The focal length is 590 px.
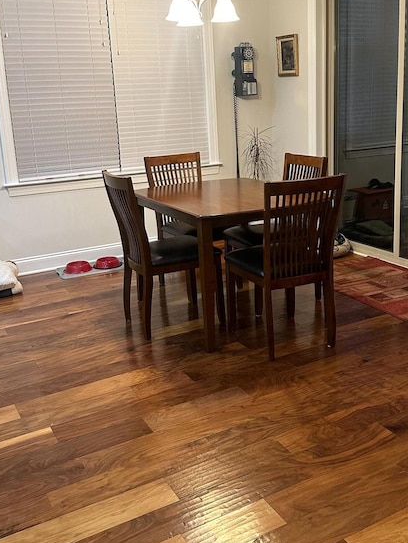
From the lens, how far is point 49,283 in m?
4.52

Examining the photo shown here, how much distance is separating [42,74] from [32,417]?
288 centimetres

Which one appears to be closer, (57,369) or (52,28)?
(57,369)

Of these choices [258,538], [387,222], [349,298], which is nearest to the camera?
[258,538]

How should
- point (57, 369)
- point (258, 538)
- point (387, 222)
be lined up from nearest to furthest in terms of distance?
point (258, 538)
point (57, 369)
point (387, 222)

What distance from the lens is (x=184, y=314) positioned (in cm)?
371

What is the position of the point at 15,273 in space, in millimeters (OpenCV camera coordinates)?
(-1384, 7, 4397)

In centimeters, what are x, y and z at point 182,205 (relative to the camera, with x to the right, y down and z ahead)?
(-12, -36, 320)

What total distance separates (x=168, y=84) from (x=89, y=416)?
10.7 feet

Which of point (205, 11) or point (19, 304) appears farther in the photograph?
point (205, 11)

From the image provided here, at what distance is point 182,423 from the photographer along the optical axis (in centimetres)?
251

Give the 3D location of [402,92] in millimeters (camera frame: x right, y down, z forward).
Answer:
(1432, -1290, 4068)

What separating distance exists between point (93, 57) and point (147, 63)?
1.54ft

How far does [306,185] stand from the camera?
8.96ft

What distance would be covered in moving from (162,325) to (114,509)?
5.22 ft

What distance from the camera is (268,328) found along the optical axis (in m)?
2.94

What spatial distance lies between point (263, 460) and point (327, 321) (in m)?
1.02

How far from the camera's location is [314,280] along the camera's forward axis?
3.06 metres

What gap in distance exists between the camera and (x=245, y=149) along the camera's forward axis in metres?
5.46

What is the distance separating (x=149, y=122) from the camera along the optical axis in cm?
499

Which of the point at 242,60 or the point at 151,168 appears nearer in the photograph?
the point at 151,168

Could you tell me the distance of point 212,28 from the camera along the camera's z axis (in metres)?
5.02

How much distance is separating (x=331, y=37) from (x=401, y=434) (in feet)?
11.6
